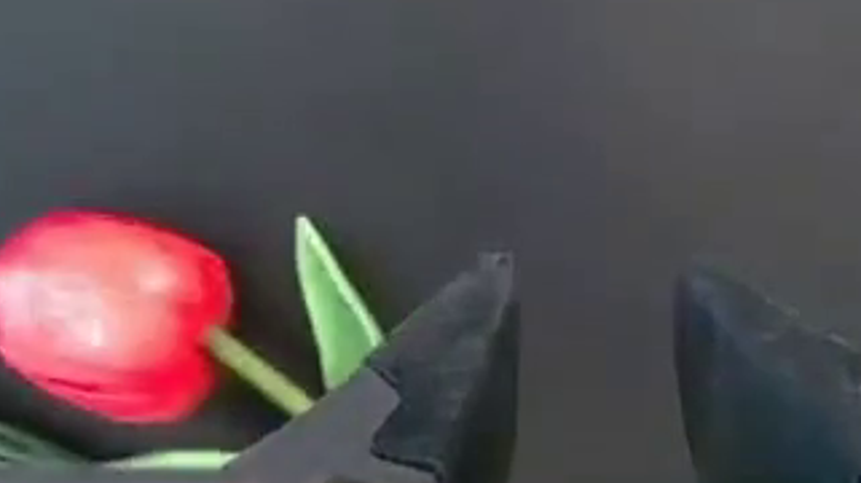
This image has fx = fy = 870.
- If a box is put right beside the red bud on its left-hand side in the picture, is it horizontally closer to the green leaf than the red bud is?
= no
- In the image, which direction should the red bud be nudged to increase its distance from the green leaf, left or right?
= left
